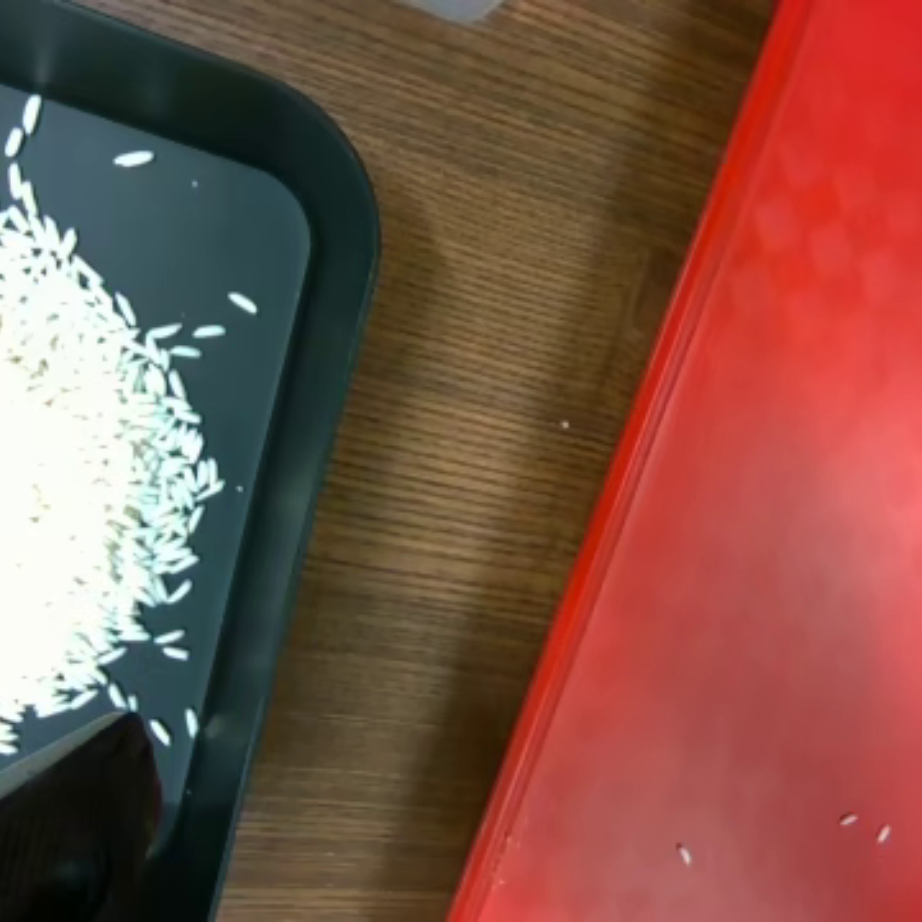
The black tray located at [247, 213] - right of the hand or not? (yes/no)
no

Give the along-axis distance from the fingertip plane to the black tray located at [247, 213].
~108 millimetres

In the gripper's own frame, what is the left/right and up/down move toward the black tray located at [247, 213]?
66 millimetres to the left, 43 millimetres up

